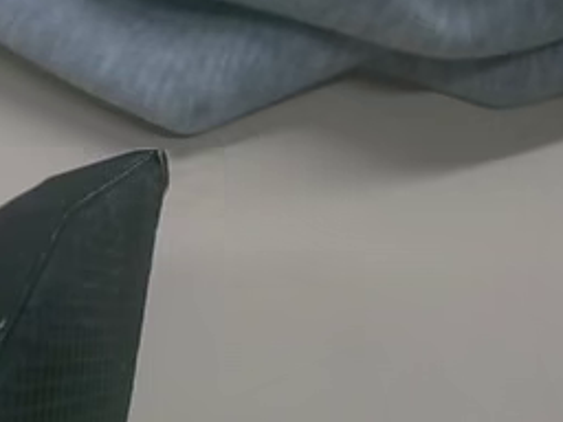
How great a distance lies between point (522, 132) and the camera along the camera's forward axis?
21.4cm

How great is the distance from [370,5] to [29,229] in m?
0.111

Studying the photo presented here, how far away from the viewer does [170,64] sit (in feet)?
0.634

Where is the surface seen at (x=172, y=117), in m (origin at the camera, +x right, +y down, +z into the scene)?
(-0.024, -0.021, 0.193)

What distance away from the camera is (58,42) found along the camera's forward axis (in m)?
0.193

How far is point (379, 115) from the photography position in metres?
0.215

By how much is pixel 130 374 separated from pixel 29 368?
26mm

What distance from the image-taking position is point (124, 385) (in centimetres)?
9.0

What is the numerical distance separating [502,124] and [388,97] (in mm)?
30

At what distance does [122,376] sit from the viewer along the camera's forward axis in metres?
0.089

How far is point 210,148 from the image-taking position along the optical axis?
0.209 meters

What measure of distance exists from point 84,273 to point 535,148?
0.157 metres

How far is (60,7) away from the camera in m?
0.198

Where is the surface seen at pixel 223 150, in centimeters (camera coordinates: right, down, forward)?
(-1.4, -1.5, 20.9)

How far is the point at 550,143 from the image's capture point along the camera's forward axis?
0.213 meters

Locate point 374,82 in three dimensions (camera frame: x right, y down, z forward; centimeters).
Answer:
(2.4, -3.3, 22.1)
